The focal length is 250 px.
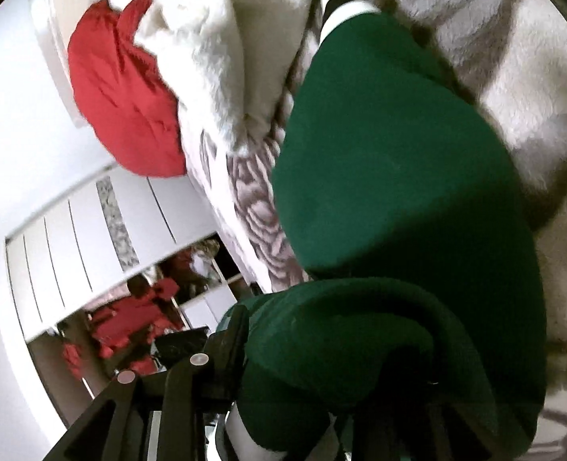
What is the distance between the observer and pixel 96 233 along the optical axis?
61.10 inches

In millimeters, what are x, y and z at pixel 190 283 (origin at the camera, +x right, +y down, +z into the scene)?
(-741, 413, 1838)

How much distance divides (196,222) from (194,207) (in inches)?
5.29

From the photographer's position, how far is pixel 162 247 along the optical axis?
5.462 feet

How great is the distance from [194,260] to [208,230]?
0.313m

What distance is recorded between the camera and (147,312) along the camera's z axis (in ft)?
5.379

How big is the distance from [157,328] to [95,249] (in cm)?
80.6

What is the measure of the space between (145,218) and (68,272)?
83.3 cm

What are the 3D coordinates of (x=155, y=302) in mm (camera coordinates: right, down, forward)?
(-1010, 553, 1688)

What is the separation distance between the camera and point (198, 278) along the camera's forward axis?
1.870 meters

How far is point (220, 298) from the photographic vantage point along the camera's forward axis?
183.4cm

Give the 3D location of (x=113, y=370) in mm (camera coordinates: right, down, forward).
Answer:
(-1445, 1150, 1453)

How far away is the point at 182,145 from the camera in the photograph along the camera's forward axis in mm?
990

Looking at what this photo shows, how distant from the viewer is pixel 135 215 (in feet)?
5.531

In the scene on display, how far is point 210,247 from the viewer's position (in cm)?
187.3

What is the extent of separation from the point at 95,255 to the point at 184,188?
0.915 m

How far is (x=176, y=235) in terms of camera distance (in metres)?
1.721
